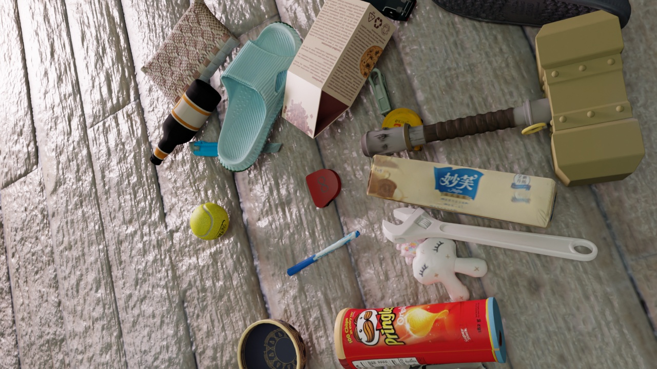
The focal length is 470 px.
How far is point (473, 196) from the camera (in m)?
0.569
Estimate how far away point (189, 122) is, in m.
0.853
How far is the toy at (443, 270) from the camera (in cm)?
66.0
